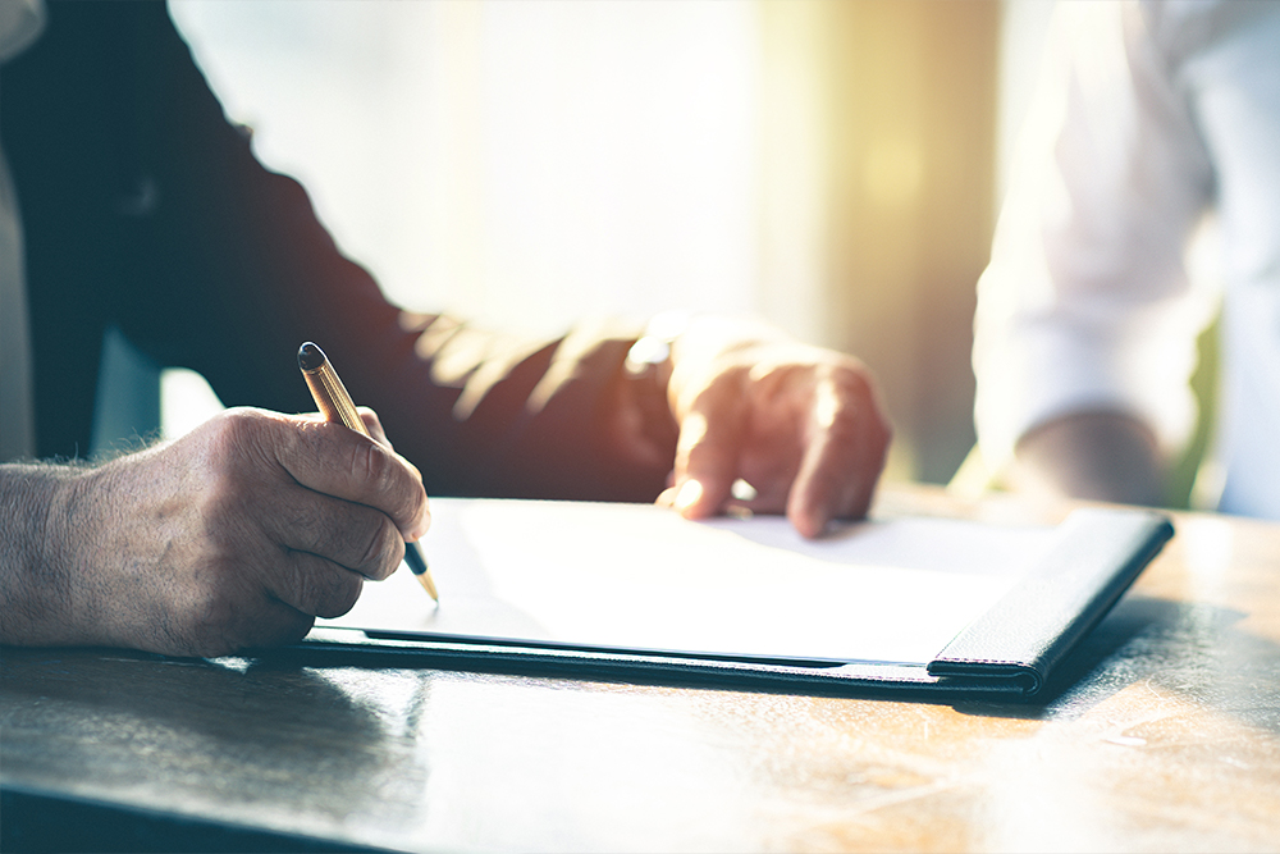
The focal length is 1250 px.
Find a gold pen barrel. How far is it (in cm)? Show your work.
Position in the image: (352, 420)
Opposite edges: (306, 343), (437, 599)
Span in pixels = sqrt((437 - 306)^2 + (599 - 343)^2) = 288 px
True span ≈ 10.6 cm
Depth = focal length * true span / span in pixels = 1250 * 10.6 / 288 = 46.0 cm
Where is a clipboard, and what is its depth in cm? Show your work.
Position in the image: (748, 594)
Opposite edges: (300, 645), (1132, 581)
Span in pixels = sqrt((1132 - 300)^2 + (645 - 581)^2) = 834 px
True span ≈ 34.6 cm
Depth = focal length * true span / span in pixels = 1250 * 34.6 / 834 = 51.9 cm
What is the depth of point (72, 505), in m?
0.506
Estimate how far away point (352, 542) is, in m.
0.477
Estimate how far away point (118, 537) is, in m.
0.488
